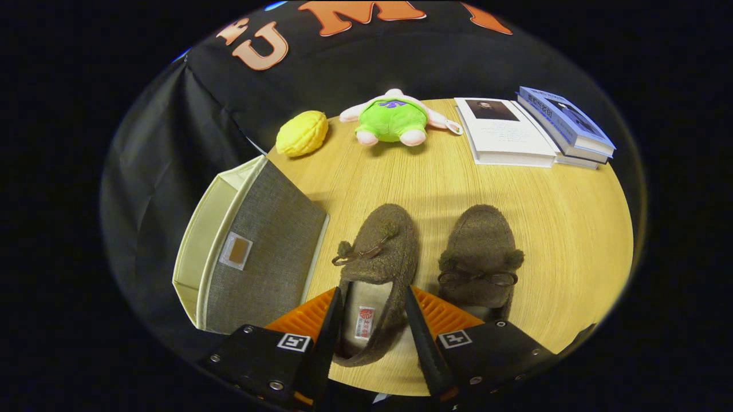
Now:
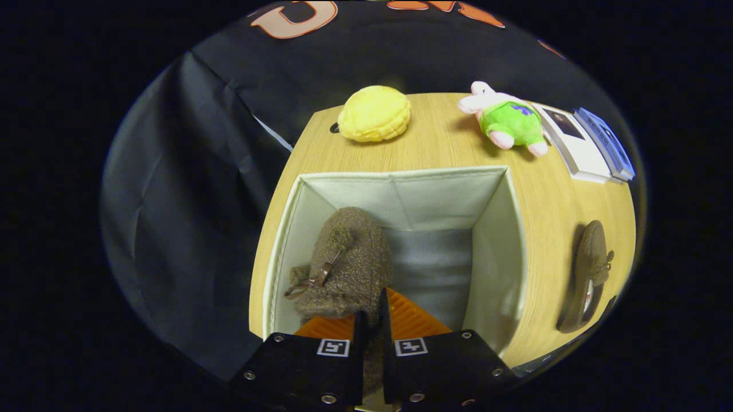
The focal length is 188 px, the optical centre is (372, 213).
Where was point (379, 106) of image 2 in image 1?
[294, 127]
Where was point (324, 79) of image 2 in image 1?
[292, 106]
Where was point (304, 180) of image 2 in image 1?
[221, 176]
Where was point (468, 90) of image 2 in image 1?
hidden
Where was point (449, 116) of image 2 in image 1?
hidden
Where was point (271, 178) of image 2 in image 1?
hidden
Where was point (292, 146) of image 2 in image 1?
hidden
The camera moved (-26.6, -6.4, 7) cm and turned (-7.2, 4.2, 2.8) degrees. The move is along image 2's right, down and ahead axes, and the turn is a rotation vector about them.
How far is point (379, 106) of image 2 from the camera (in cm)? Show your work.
Same point in image 1: (294, 127)
Lens distortion: too large to triangulate
Depth by eye: about 30.6 cm
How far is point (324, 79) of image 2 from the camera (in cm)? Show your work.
Same point in image 1: (292, 106)
Lens distortion: too large to triangulate
Depth by eye: about 49.6 cm
